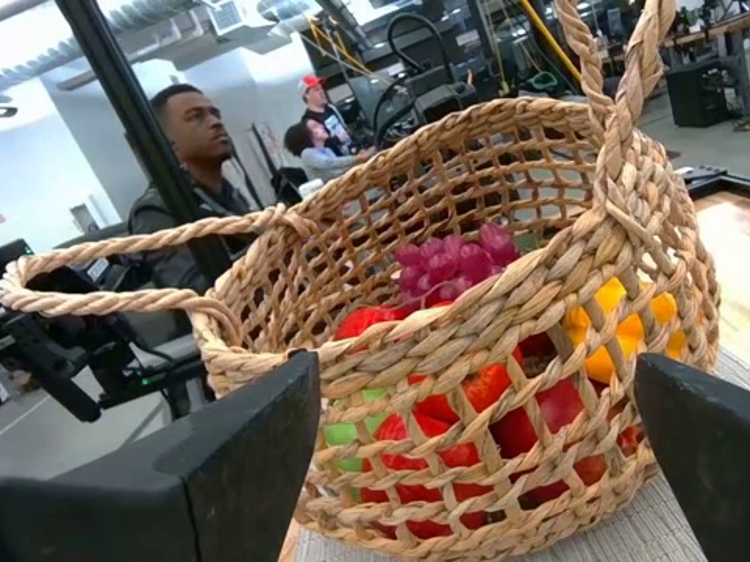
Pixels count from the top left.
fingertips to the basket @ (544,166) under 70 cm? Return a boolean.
true
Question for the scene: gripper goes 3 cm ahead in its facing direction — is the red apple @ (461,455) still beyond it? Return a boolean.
true
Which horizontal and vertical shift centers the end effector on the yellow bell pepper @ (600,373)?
right: 5.0 cm, down: 4.2 cm
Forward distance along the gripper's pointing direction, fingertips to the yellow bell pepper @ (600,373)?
7.0 cm
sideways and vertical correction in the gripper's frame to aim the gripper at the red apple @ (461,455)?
left: 0.2 cm, down: 7.0 cm
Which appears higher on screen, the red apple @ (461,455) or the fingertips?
the fingertips
